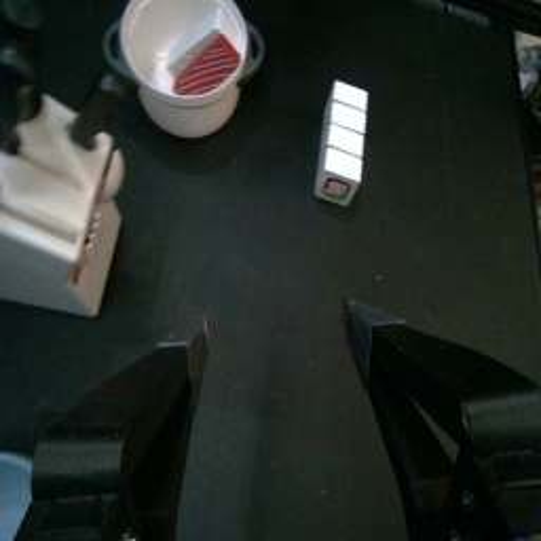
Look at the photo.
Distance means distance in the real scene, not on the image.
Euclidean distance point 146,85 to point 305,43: 20.4 centimeters
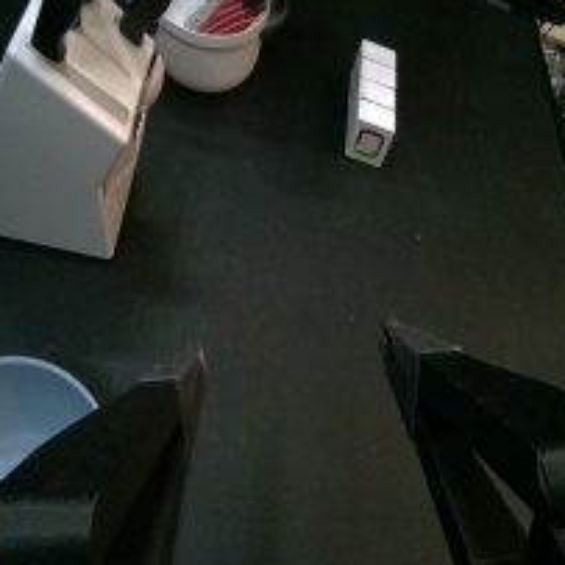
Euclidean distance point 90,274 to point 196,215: 8.6 centimeters
